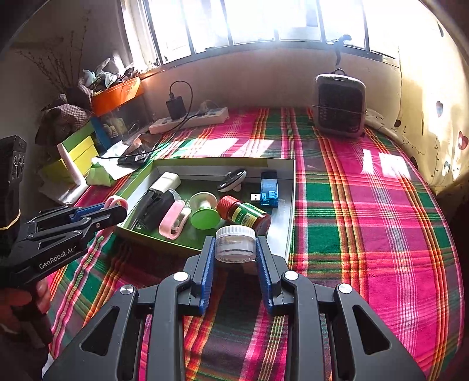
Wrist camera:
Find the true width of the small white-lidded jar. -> 2.5 cm
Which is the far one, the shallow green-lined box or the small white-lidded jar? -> The shallow green-lined box
